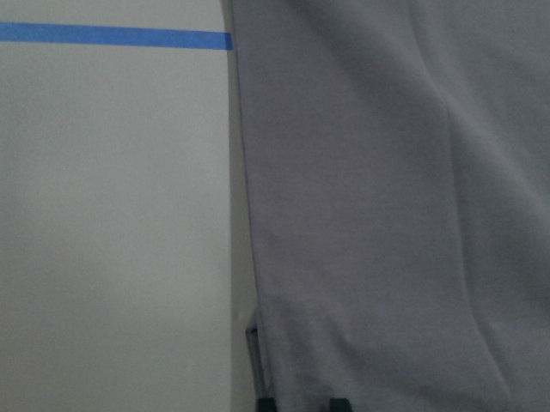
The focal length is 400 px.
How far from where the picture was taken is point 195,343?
0.571 feet

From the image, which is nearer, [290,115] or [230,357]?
[230,357]

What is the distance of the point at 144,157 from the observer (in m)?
0.188

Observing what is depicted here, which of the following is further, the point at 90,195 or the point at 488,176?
the point at 488,176

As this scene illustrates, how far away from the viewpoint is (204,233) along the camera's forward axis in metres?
0.185

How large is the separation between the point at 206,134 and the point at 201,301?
0.080 m

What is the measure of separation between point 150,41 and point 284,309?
0.147 meters

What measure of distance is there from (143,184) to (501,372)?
0.187 m

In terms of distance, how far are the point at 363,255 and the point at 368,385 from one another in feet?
0.189

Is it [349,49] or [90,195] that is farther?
[349,49]

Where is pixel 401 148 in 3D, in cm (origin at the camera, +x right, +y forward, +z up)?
(6.5, 20.4, 3.0)

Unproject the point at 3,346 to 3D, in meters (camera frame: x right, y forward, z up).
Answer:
(-0.111, 0.163, -0.057)

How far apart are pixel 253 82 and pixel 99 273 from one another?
0.118 metres

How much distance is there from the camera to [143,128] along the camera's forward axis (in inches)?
7.52

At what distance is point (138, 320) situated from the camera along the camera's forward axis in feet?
0.567

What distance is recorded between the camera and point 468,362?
182 millimetres

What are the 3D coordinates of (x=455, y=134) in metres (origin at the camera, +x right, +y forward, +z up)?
(0.093, 0.206, 0.038)

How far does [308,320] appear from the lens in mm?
175

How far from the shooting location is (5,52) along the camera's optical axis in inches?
7.43

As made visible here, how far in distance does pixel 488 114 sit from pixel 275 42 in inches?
4.81

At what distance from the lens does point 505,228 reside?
0.657ft
